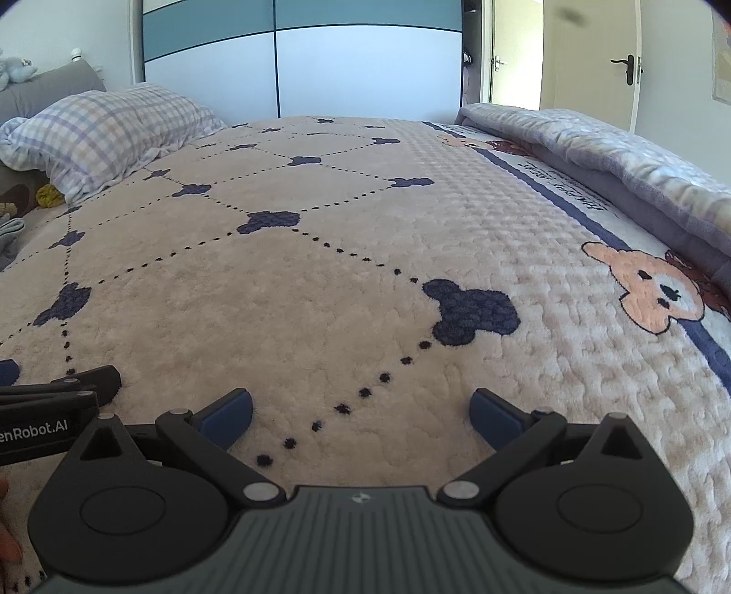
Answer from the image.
Comparing the door at (594, 64) and the folded quilt at (617, 160), the smaller distance from the camera belongs to the folded quilt.
Comparing the spot at (421, 391) and the spot at (403, 61), the smaller distance from the camera belongs to the spot at (421, 391).
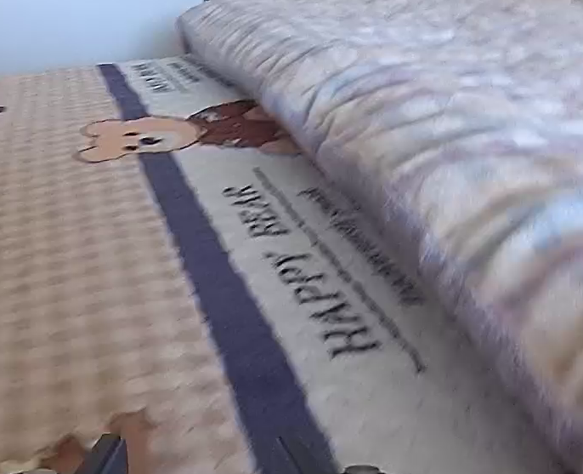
Comparing the spot at (73, 3) and the spot at (376, 8), the smaller distance from the camera belongs to the spot at (376, 8).
Comparing the spot at (512, 163) and the spot at (261, 459), the smaller distance from the camera belongs to the spot at (261, 459).
